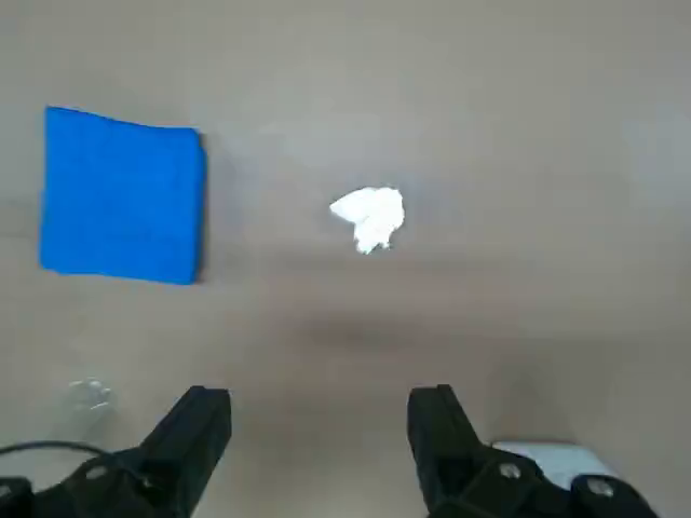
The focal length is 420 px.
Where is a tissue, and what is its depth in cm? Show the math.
Position in the image: (368, 220)
Edges: (358, 189), (389, 245)
Size in pixels = √((389 − 358)² + (245 − 189)²) = 64 px
True size ≈ 7.8 cm
Depth = focal length × true size / size in pixels = 420 × 7.8 / 64 = 51.2 cm
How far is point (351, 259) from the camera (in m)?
0.53
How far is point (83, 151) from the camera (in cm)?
47.3
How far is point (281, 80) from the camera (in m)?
0.49
